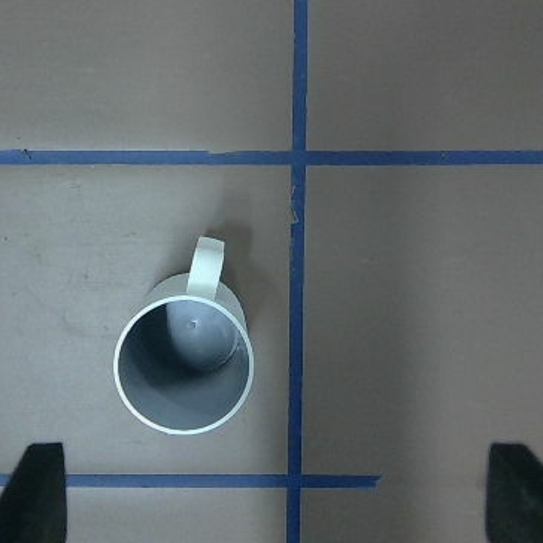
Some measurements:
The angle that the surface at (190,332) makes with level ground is 1 deg.
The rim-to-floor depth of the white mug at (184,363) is 0.10 metres.
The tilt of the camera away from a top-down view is 11 deg.
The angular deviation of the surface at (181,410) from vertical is 4 deg.
